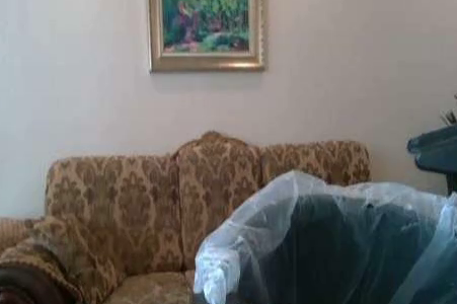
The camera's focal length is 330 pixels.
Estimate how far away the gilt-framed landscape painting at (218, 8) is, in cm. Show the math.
Actual size ≈ 78.6 cm
Endpoints: (149, 8), (262, 8)
Apparent size = 262 − 149 = 113 px
Distance = focal length × actual size ÷ apparent size = 330 × 78.6 ÷ 113 = 229.5 cm
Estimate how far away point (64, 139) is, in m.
2.097
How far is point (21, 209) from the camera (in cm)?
205.4
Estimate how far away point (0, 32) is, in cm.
200.9
